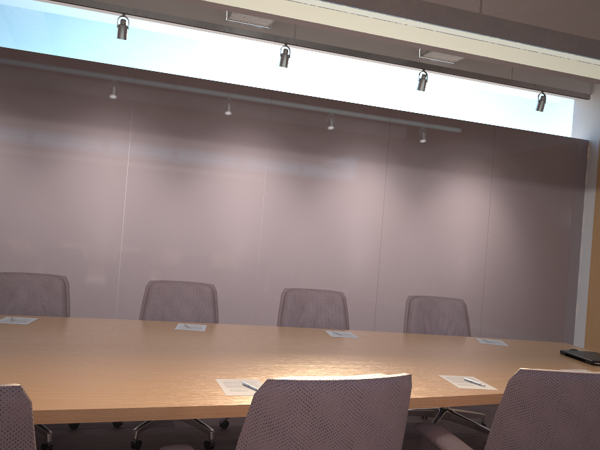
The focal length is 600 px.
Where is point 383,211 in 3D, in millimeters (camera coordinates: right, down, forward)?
(1046, -168, 7516)

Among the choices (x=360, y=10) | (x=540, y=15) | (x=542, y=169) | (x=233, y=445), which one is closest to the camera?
(x=360, y=10)

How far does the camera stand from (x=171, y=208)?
6.66 meters

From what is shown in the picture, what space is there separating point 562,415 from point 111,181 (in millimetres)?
5493

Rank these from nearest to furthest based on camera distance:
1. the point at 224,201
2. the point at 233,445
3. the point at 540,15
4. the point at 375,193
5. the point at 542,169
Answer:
the point at 233,445 < the point at 540,15 < the point at 224,201 < the point at 375,193 < the point at 542,169

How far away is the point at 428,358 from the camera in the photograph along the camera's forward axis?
3034 millimetres

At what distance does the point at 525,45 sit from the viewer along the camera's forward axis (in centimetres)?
323

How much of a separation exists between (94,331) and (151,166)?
150 inches

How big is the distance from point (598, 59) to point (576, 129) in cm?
592

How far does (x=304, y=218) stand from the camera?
718 cm

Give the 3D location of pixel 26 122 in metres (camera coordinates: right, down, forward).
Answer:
(-2.83, -1.06, 6.18)

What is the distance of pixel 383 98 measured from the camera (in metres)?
7.88

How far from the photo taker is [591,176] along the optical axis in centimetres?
846

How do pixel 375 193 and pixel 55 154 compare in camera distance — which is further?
pixel 375 193

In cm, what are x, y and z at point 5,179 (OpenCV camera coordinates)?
(-303, -47, 611)

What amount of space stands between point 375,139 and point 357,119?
0.34m

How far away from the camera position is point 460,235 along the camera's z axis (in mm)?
7881

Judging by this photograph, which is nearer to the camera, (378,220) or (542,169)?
(378,220)

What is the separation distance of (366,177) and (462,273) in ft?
6.01

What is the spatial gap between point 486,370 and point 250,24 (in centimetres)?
529

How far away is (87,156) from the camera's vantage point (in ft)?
20.9

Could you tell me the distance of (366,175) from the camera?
7.44 meters

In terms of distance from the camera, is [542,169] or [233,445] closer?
[233,445]
